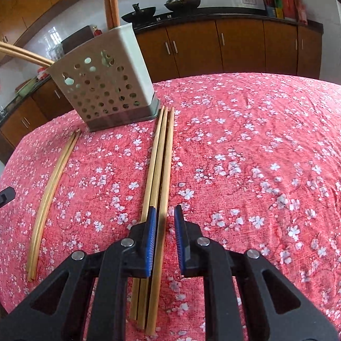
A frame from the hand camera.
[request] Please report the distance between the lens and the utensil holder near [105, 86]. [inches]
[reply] 7.3
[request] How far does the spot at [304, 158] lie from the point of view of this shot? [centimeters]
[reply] 13.1
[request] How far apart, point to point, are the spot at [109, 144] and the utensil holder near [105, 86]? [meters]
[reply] 0.083
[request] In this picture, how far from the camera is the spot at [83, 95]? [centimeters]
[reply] 19.6
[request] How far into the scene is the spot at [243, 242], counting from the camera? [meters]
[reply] 0.107
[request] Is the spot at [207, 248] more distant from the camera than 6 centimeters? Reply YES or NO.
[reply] YES
